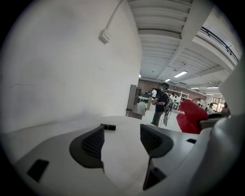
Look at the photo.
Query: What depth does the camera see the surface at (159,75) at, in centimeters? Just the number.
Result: 370.2
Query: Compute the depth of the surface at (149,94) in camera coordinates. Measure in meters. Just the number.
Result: 3.819
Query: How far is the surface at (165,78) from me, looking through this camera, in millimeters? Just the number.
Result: 3787
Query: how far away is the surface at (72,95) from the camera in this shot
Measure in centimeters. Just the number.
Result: 26.9
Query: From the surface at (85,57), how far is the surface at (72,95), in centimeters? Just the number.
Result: 24.1
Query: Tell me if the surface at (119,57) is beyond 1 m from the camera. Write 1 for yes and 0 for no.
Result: 0
